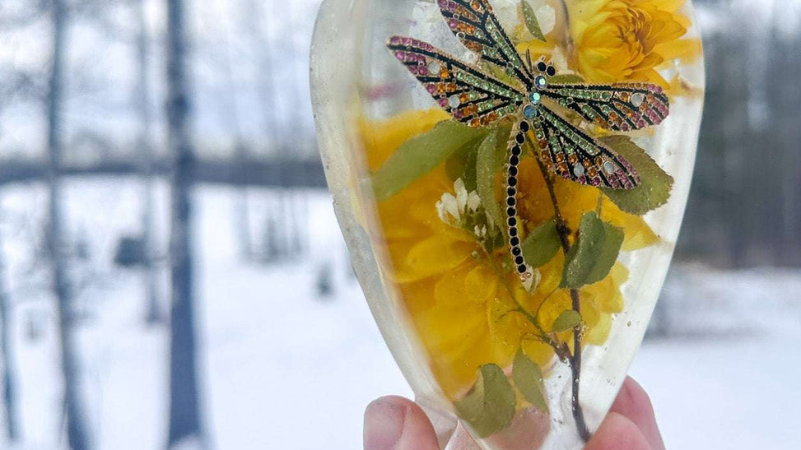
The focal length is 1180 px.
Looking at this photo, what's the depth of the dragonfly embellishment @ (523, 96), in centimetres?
24.4 centimetres
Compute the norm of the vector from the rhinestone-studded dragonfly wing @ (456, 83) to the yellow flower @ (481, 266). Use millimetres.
38 millimetres
